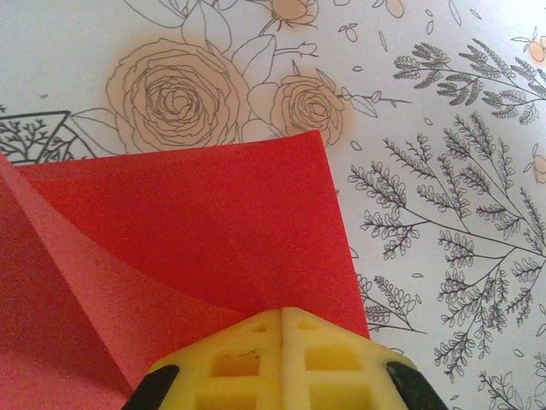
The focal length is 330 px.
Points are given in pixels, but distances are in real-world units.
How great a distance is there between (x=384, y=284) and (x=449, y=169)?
0.183ft

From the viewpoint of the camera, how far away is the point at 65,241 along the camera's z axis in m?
0.080

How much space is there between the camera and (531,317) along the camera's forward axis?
137 mm

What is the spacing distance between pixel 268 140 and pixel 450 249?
0.267 ft

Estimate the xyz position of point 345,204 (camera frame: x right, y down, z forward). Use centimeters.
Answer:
(2.3, 0.0, 11.1)

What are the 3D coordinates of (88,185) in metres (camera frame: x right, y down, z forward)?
(-0.047, -0.005, 0.083)

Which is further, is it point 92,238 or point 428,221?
point 428,221

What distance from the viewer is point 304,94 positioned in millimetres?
112

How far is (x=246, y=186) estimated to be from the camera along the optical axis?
9.8cm

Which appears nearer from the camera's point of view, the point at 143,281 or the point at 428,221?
the point at 143,281

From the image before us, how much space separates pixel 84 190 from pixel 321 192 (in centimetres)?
6.7

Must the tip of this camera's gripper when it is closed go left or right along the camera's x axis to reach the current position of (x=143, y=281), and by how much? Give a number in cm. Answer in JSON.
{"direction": "left", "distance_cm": 3.6}

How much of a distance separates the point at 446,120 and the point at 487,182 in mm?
32

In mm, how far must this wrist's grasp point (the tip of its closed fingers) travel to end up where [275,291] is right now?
10

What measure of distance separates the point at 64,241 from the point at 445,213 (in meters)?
0.126

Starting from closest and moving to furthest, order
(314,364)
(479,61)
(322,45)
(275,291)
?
1. (314,364)
2. (275,291)
3. (322,45)
4. (479,61)

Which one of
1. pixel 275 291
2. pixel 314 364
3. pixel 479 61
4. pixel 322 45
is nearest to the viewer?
pixel 314 364

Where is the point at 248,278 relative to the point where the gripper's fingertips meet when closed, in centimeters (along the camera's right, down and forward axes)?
(-1.0, -1.4, 0.1)

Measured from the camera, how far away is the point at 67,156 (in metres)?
0.083

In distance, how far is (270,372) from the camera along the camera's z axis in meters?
0.062

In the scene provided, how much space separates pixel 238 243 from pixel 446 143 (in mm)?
96

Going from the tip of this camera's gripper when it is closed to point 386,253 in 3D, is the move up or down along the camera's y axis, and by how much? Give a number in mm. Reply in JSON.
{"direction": "up", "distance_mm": 18}

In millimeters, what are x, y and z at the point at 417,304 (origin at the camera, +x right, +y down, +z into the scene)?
(50, 35, 116)

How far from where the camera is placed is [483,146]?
14.1cm

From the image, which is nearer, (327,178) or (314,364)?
(314,364)

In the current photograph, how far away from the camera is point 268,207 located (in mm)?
99

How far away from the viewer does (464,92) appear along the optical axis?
14.2 centimetres
